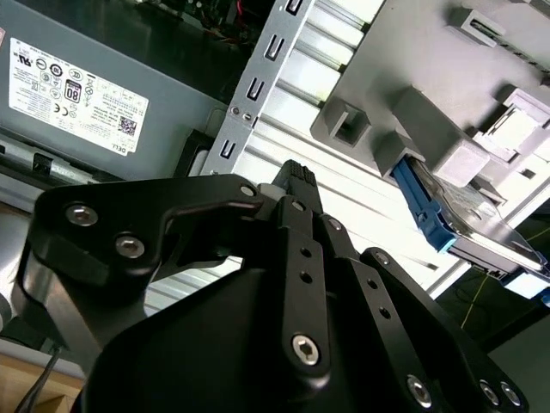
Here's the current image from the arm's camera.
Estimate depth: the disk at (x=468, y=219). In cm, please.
Somewhere near 25.8 cm.
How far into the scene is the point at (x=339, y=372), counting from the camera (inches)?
Its depth is about 2.8 in.
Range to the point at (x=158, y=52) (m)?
Looks like 0.209 m.
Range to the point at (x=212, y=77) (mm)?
Close to 220 mm.
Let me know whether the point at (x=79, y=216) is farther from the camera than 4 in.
No.
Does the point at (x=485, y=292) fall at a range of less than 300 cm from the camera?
Yes.
